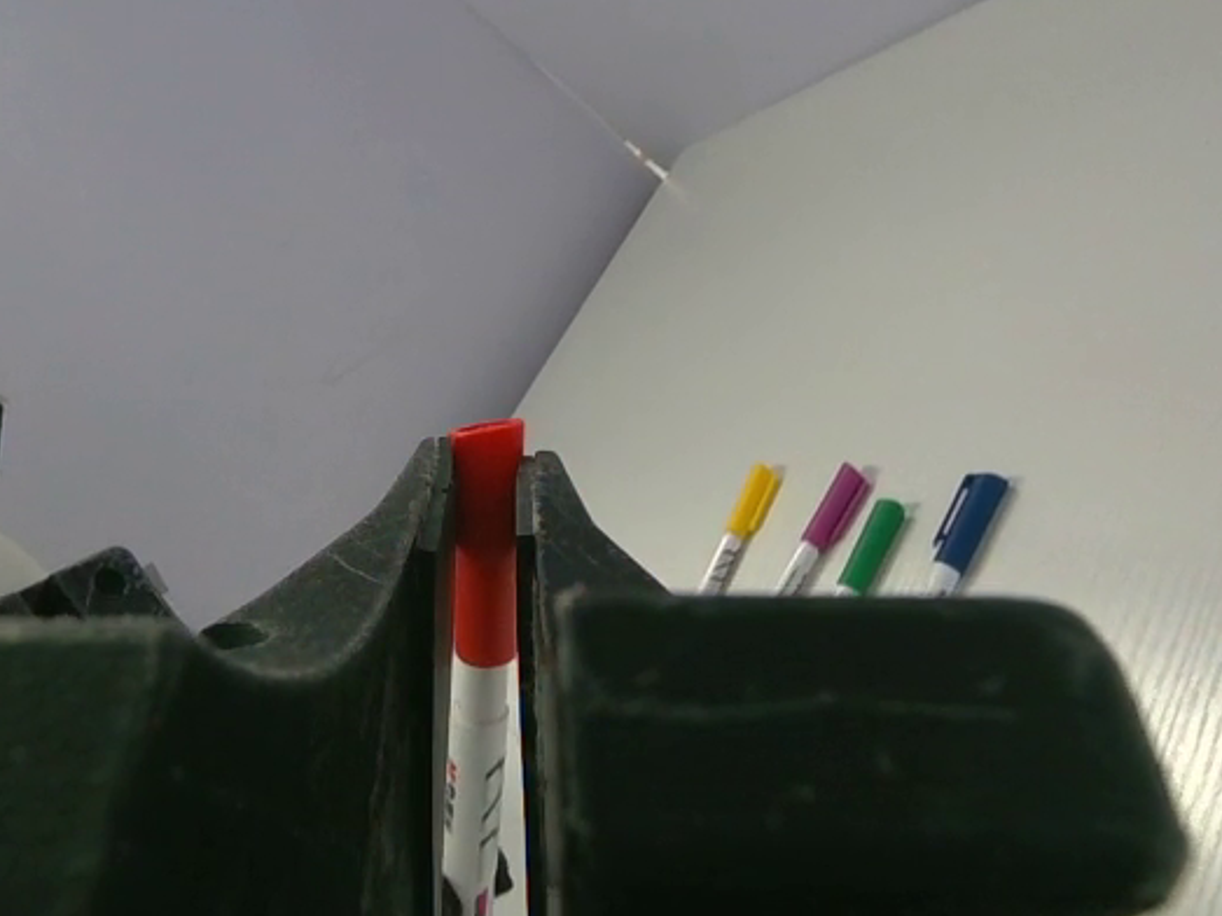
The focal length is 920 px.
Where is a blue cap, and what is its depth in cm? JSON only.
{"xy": [980, 491], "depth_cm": 34.4}
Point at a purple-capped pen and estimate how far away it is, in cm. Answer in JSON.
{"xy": [846, 496], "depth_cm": 40.4}
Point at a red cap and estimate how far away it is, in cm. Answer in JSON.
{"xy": [487, 449], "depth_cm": 14.4}
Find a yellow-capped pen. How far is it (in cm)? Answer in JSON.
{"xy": [762, 484], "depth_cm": 45.9}
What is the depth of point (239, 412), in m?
0.778
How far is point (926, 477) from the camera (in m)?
0.382
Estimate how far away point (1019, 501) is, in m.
0.338
